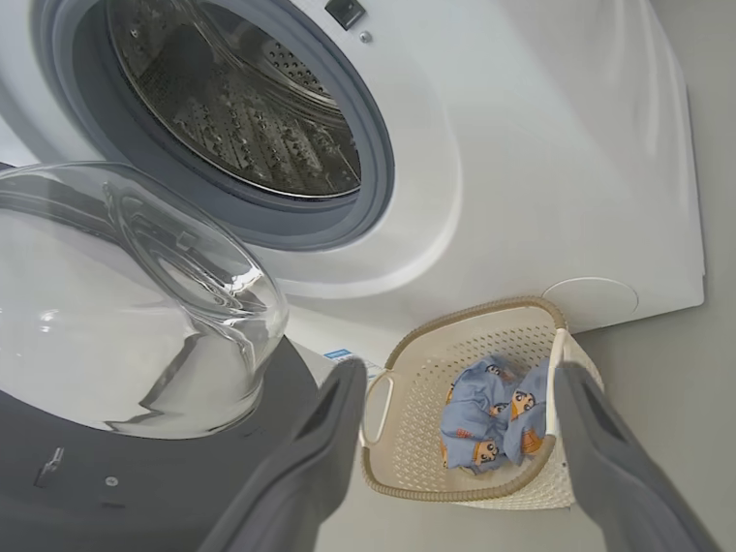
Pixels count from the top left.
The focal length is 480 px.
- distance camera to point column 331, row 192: 0.680 m.
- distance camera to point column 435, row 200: 0.496 m.
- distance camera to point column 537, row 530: 0.505 m.
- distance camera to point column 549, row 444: 0.399 m.
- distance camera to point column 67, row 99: 0.541 m.
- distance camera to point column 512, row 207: 0.446 m.
